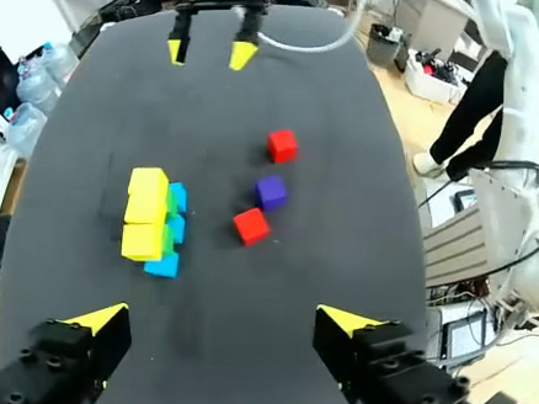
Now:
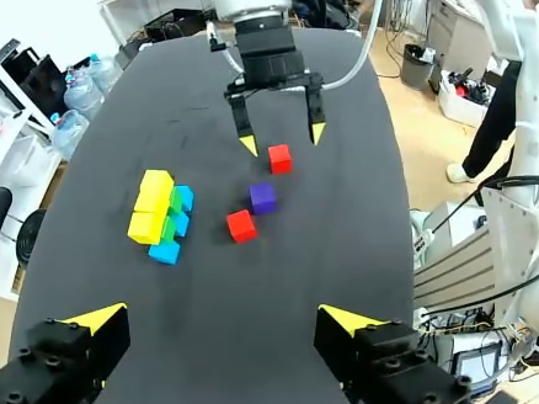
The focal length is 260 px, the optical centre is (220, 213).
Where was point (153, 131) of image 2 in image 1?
[126, 119]
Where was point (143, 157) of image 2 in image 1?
[117, 151]
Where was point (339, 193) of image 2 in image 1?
[346, 183]
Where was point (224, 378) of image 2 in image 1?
[253, 394]
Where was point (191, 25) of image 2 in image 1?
[147, 6]
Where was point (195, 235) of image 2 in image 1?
[193, 238]
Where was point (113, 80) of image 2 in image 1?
[69, 68]
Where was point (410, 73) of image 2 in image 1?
[376, 51]
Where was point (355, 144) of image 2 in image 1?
[354, 130]
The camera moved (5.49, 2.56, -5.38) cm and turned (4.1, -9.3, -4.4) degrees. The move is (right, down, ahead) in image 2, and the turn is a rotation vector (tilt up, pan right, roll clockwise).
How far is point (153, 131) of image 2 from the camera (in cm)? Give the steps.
Same point in image 1: (126, 119)
Lens distortion: too large to triangulate
Estimated depth ~ 50.1 cm
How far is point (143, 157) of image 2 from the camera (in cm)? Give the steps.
Same point in image 1: (117, 151)
Lens distortion: too large to triangulate
Estimated depth ~ 47.4 cm
